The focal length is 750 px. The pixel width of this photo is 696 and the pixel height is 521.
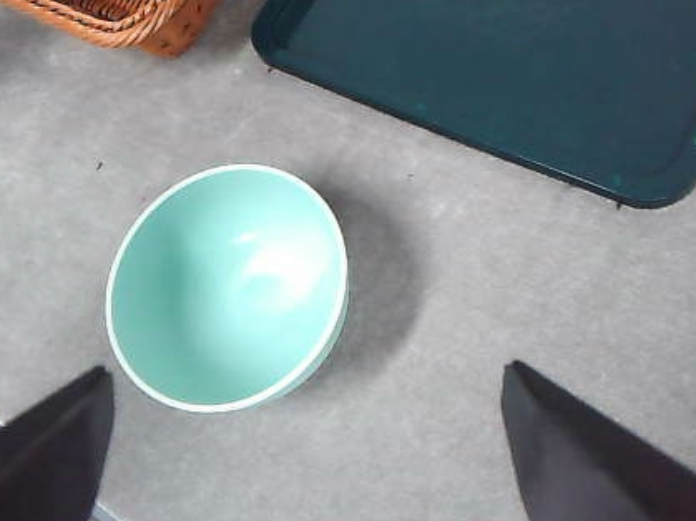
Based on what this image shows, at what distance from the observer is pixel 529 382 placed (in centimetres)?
11.4

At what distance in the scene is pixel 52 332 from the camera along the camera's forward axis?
42.4 cm

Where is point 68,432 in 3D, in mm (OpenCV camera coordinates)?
(-38, 23, 102)

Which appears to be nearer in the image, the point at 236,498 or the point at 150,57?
the point at 236,498

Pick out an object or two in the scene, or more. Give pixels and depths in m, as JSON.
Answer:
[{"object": "bowl", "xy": [230, 287], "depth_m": 0.393}]

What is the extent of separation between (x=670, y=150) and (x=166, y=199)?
0.795 feet

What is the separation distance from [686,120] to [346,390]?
0.688 feet

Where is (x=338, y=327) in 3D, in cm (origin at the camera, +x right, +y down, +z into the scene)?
(-0.4, 2.9, 32.4)

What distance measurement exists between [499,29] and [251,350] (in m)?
0.221

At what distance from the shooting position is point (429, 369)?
14.27 inches

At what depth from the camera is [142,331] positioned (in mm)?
351

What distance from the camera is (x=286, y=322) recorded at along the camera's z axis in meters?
0.382

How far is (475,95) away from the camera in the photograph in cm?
40.2

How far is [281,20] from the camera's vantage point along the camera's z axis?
1.493 ft

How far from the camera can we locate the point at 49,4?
429 mm

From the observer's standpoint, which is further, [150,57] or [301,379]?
[150,57]

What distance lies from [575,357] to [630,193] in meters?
0.082

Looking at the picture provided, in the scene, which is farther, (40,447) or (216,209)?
(216,209)
